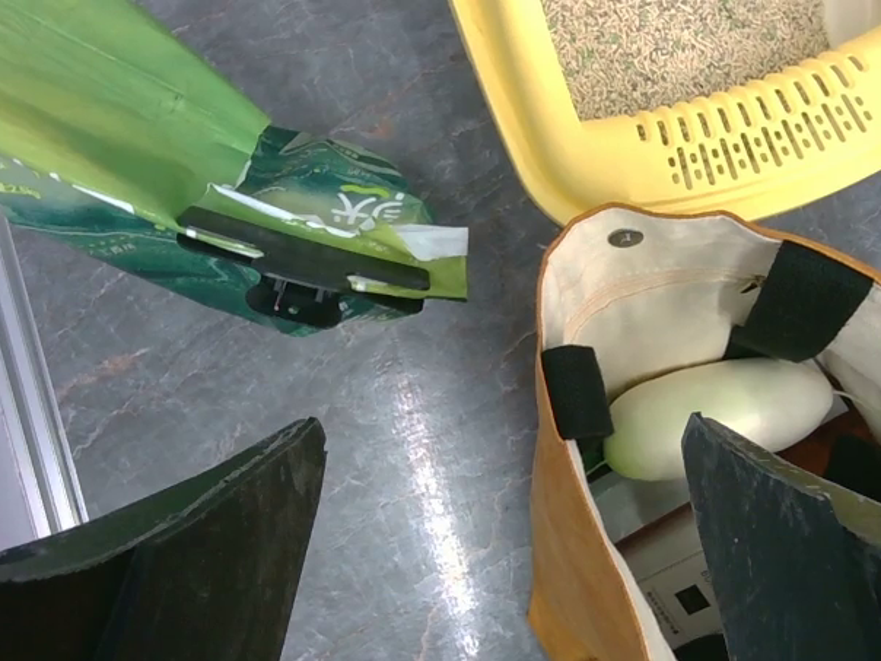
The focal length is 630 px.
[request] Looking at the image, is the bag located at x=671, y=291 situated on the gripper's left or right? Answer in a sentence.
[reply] Measured against the claw, the bag located at x=671, y=291 lies right.
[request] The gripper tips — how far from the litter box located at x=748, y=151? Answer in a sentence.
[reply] Right now, the litter box located at x=748, y=151 is 27.8 centimeters from the gripper tips.
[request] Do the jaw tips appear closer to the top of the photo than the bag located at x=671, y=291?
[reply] No.
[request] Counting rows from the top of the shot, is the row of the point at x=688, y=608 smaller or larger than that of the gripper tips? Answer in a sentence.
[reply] The row number is larger for the point at x=688, y=608.
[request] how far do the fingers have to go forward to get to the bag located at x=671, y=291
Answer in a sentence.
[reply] In the pointing direction, the distance still to close between the jaws and the bag located at x=671, y=291 is 12.7 centimeters.
